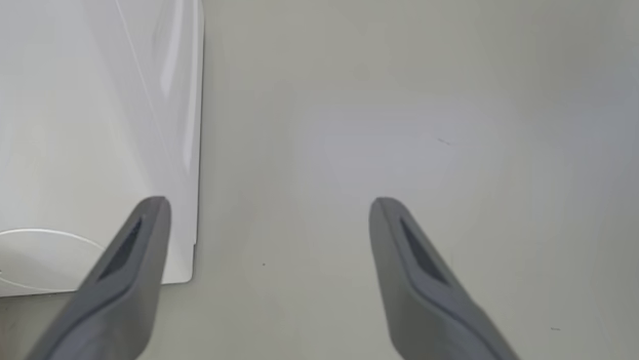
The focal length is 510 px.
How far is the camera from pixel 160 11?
0.375 metres

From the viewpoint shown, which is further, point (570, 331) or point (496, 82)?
point (496, 82)

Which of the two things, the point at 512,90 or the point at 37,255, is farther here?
the point at 512,90

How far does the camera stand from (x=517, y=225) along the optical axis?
482mm

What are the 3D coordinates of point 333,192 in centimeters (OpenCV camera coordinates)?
(1.4, 1.2, 50.3)

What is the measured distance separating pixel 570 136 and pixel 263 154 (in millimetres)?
314

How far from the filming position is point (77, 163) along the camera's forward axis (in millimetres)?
284

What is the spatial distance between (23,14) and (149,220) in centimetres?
17.1

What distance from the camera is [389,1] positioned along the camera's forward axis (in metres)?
0.681

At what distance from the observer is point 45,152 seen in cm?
27.3

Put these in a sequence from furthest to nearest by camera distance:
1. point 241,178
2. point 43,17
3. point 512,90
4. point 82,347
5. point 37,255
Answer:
point 512,90 > point 241,178 > point 37,255 > point 43,17 > point 82,347

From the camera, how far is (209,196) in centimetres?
49.6

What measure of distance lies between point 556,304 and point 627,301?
0.056 metres

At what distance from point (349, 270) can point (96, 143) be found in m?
0.260

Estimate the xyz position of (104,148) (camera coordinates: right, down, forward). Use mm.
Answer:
(-124, -18, 278)

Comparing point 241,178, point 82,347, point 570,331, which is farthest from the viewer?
point 241,178

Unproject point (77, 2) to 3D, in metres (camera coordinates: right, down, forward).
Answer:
(-0.107, -0.079, 0.204)

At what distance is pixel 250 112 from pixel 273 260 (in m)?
0.184

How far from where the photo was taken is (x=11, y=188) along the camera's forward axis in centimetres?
29.4

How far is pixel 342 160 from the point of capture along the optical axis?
525 mm

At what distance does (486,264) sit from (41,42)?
15.40 inches

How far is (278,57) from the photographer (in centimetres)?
61.4

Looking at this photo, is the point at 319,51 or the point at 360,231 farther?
the point at 319,51
